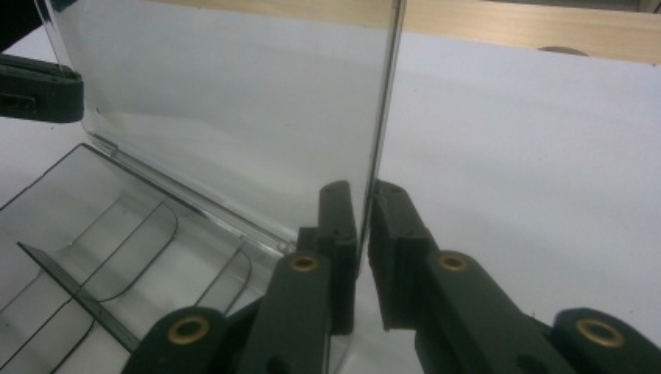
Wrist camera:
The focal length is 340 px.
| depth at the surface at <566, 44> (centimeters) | 27.3 |
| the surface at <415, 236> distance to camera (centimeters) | 7.5 |
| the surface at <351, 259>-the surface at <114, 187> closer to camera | surface at <351, 259> |
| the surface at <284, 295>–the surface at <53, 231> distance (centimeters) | 23.3 |
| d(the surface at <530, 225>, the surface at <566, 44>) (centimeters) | 19.3 |
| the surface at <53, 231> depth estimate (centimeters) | 21.9 |
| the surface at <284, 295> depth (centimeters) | 6.1 |
